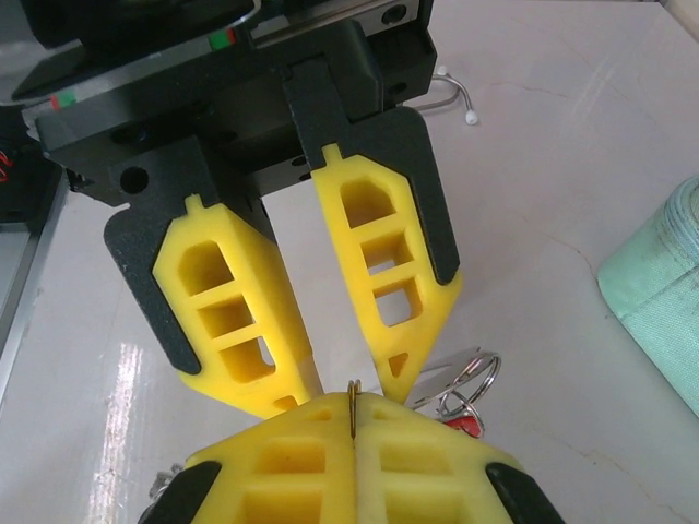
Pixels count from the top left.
(1) From the camera, how far is point (655, 405)?
Solution: 28.1 cm.
(2) From the camera, how far is point (164, 394)?
Solution: 26.2 cm.
(3) From the camera, how far is point (415, 444)?
Solution: 7.1 cm.
(4) From the camera, how far is point (573, 281)?
Solution: 32.9 cm.
(5) From the camera, how far is point (575, 166)?
Solution: 40.0 cm.
(6) From the camera, how far is point (485, 295)?
Solution: 31.7 cm.
(7) What's the range from the camera to point (129, 61)?
Solution: 9.1 cm.
